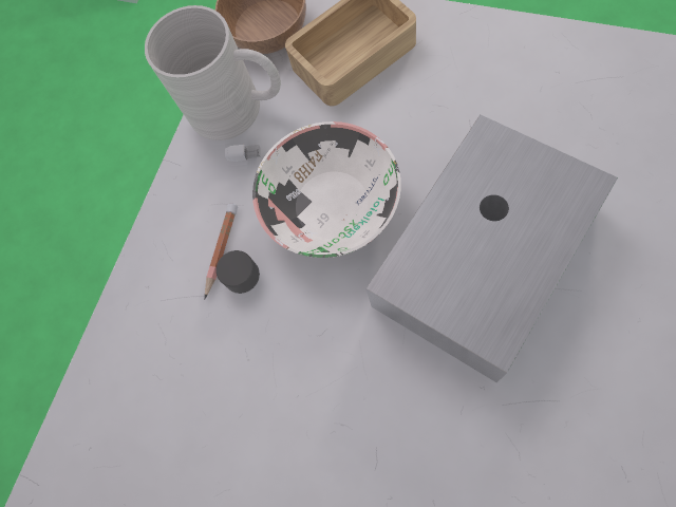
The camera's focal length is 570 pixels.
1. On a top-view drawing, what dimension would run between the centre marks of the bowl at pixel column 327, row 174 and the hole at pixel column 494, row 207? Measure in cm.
15.4
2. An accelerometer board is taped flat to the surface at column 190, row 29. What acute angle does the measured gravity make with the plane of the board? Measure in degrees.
0
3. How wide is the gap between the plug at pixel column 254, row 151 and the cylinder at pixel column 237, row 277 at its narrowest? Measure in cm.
11.0
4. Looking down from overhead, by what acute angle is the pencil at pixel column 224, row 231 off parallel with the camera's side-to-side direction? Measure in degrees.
77
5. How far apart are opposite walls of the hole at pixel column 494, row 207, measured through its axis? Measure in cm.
2.5
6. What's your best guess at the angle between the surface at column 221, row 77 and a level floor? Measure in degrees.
90
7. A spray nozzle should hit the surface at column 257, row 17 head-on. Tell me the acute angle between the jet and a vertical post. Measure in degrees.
0
